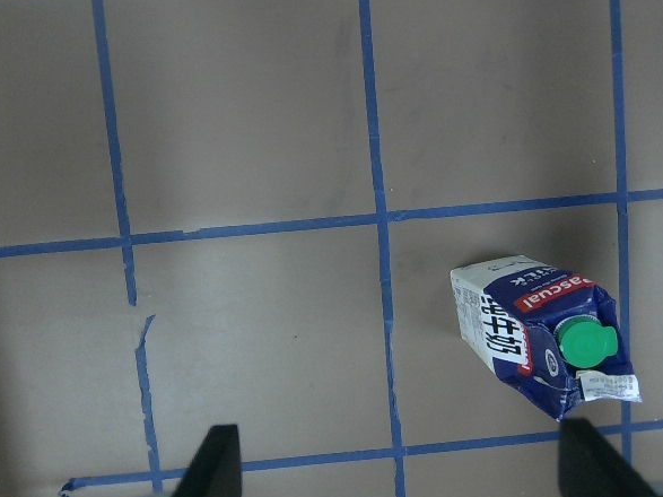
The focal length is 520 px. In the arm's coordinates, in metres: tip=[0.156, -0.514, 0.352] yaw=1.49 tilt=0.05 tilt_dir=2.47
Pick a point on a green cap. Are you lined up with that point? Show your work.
Green cap: at (586, 341)
Spot straight below the gripper: (360, 284)
Gap right in the image ≈ 0.135 m
Gap up in the image ≈ -0.013 m
Image right, in the arm's axes = (cos(yaw), sin(yaw)) = (cos(1.49), sin(1.49)) = (0.081, 0.997)
Image up, in the arm's axes = (-sin(yaw), cos(yaw)) = (-0.997, 0.081)
Move = gap right * image right + gap up * image up = 0.135 * (0.081, 0.997) + (-0.013) * (-0.997, 0.081) = (0.024, 0.134) m
Goal = tip + move = (0.156, -0.514) + (0.024, 0.134) = (0.180, -0.380) m
Distance to move = sqrt(0.024^2 + 0.134^2) = 0.136 m
Lined up (within 0.02 m)? 0.136 >= 0.02, so no
